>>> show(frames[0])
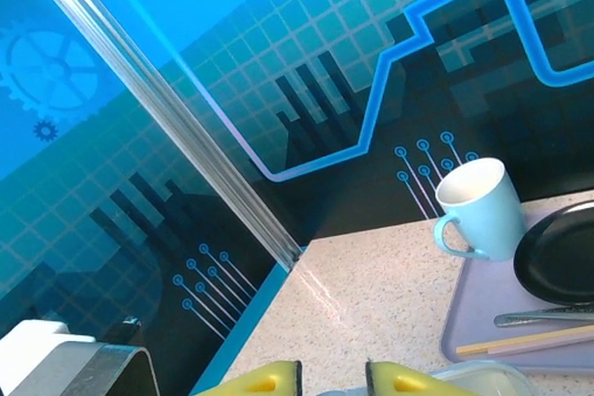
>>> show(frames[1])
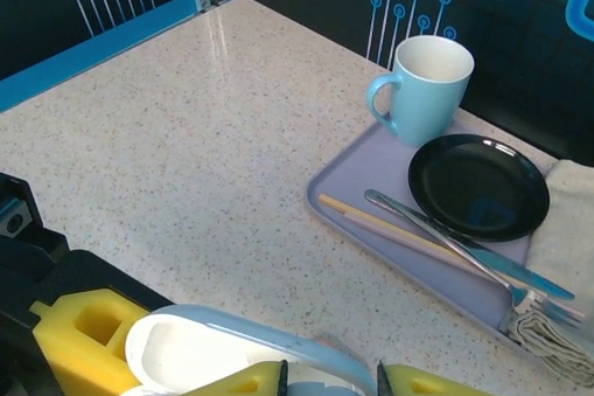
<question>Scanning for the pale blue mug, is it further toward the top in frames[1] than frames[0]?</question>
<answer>yes</answer>
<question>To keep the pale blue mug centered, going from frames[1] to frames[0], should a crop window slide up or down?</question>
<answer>down</answer>
